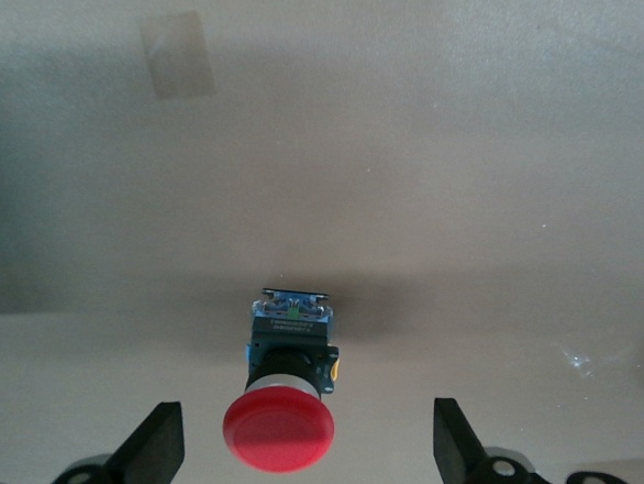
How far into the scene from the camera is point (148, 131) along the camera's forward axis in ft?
0.586

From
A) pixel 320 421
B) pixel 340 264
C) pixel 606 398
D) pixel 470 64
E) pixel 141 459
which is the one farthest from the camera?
pixel 606 398

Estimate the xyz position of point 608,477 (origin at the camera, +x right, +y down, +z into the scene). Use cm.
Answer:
(6.5, 5.4, 9.3)

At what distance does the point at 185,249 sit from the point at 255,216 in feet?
0.123

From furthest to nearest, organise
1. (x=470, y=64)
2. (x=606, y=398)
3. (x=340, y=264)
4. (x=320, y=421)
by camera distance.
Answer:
1. (x=606, y=398)
2. (x=340, y=264)
3. (x=470, y=64)
4. (x=320, y=421)

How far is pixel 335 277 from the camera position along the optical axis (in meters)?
0.206

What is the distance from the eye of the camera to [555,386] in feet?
0.768

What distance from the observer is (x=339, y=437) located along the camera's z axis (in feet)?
0.814

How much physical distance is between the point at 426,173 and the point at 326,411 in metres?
0.107

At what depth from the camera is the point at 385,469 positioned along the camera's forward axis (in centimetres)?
26.0

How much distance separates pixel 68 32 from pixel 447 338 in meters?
0.214

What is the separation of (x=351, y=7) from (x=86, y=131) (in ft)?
0.386

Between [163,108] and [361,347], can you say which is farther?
[361,347]

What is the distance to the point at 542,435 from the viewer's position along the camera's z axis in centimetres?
24.9

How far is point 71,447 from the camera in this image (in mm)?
250

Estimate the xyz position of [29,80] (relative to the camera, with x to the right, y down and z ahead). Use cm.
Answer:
(-11.5, -6.3, 17.1)

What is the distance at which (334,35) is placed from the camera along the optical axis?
0.539 feet

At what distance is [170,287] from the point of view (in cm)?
20.8

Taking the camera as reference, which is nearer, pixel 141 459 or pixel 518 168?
pixel 141 459

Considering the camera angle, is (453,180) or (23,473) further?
(23,473)

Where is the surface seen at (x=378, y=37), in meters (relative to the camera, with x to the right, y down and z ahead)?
(0.022, -0.079, 0.164)

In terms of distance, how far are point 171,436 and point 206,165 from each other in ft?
0.348

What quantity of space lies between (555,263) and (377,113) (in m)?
0.114
